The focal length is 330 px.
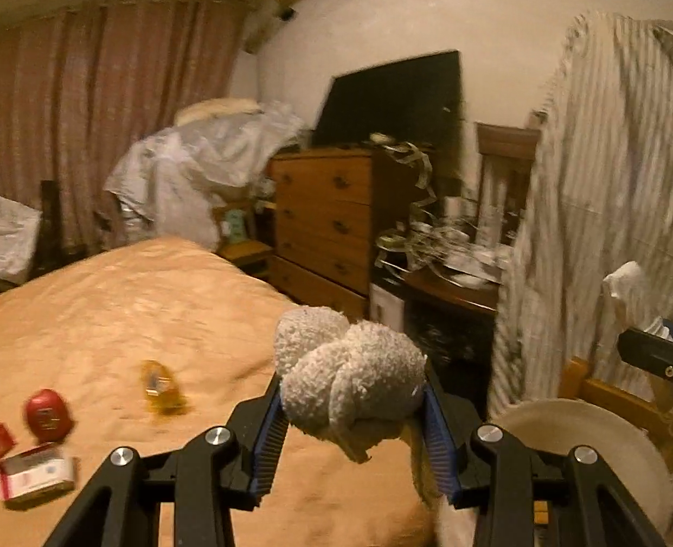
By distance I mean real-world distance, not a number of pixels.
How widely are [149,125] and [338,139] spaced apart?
5.220 ft

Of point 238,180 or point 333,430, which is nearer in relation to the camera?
point 333,430

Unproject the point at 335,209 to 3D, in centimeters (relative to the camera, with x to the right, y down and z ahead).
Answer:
(-0.4, -27.1, 139.8)

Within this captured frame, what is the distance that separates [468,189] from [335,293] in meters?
0.753

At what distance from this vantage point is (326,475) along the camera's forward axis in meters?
0.285

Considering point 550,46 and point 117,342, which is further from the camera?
point 550,46

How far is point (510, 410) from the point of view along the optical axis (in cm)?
30.7

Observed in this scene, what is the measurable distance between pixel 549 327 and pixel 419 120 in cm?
99.4

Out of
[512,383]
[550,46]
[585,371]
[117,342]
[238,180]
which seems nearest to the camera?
[585,371]

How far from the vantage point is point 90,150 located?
71.08 inches

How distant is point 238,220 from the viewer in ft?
6.632

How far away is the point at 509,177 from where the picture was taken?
3.572ft

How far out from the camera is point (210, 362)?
0.479 m

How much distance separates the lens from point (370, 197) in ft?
3.979

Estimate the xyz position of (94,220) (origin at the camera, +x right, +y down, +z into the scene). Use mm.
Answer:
(-1788, -416, 1955)

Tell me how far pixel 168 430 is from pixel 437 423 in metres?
0.381

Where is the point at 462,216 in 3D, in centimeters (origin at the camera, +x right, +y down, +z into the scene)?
(48.1, -22.5, 120.4)

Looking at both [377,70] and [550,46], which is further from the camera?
[377,70]

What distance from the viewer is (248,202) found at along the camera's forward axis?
2.033 m

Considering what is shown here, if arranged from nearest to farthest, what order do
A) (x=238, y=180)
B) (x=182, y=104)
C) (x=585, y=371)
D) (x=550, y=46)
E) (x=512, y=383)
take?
(x=585, y=371) < (x=512, y=383) < (x=550, y=46) < (x=238, y=180) < (x=182, y=104)

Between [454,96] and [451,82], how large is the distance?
0.215 ft

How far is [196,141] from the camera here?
1.837m

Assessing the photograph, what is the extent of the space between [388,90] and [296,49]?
110.2 centimetres
